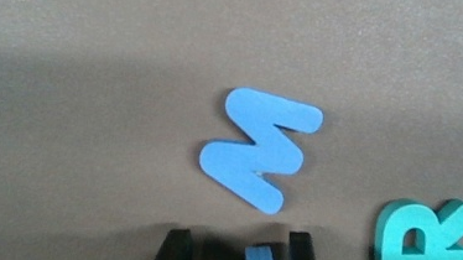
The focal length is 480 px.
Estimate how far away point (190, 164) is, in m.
0.16
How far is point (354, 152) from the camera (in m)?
0.17
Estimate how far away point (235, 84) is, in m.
0.16
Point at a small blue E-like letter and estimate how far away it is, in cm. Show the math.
Pixel: (235, 166)
Edges: (234, 192), (281, 96)
Size in pixels = √((281 - 234)² + (192 - 96)²) = 107 px
Actual size ≈ 3.4 cm
Depth = focal length × actual size / size in pixels = 480 × 3.4 / 107 = 15.3 cm
